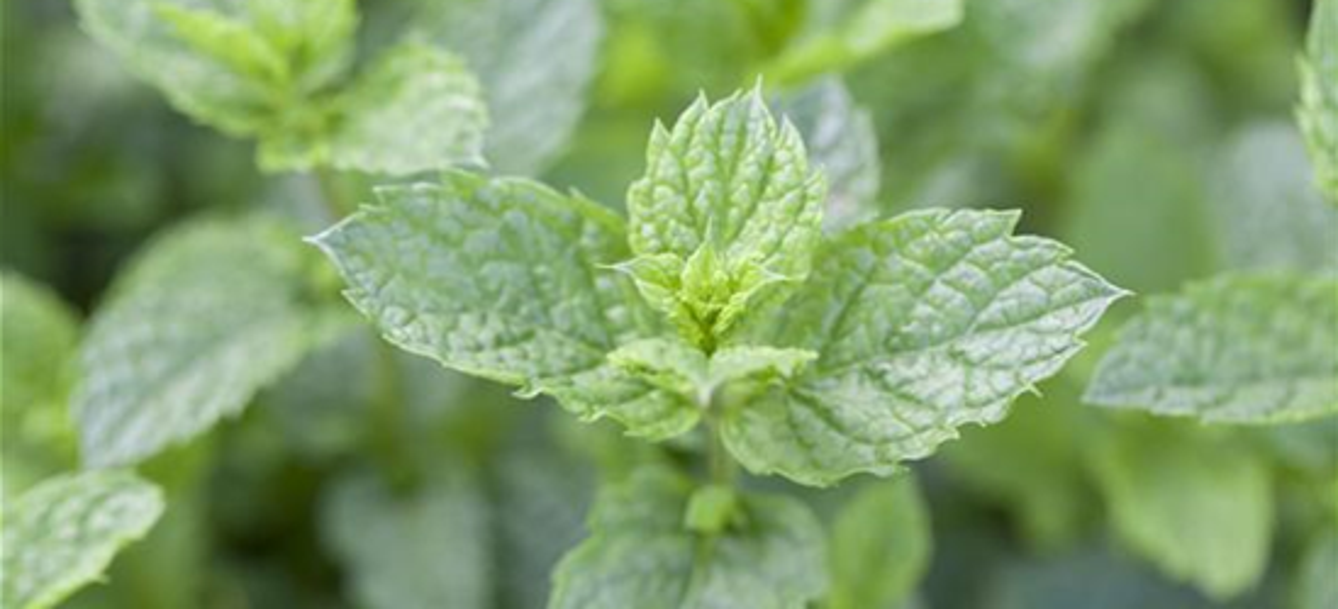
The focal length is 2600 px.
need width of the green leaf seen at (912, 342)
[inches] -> 1.0
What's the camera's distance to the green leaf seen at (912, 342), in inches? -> 11.3
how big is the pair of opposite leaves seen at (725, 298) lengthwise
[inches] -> 3.4
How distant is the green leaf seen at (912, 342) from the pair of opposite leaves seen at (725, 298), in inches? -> 0.9
